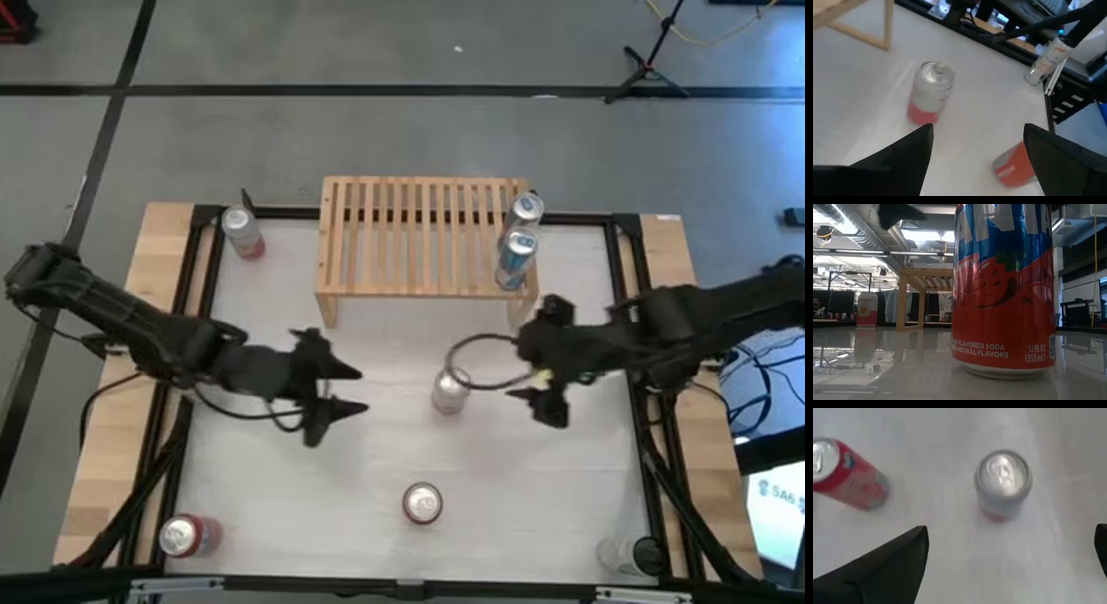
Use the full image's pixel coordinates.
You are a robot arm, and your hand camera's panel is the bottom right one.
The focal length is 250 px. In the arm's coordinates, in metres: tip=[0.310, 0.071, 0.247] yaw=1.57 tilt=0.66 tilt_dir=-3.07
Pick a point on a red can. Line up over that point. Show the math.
Red can: pixel (836, 472)
Spot straight below the gripper: (1006, 565)
Error right in the image ≈ -0.183 m
Error up in the image ≈ 0.090 m
Image right, in the arm's axes = (cos(yaw), sin(yaw)) = (cos(1.57), sin(1.57)) = (0.001, 1.000)
Image up, in the arm's axes = (-sin(yaw), cos(yaw)) = (-1.000, 0.001)
Move = error right × image right + error up × image up = -0.183 × (0.001, 1.000) + 0.090 × (-1.000, 0.001) = (-0.090, -0.183) m
New position = tip + move = (0.310, 0.071) + (-0.090, -0.183) = (0.220, -0.112) m
Length of the move = √((-0.090)² + (-0.183)²) = 0.204 m
Lined up before moving (within 0.02 m)? 0.204 ≥ 0.02, so no
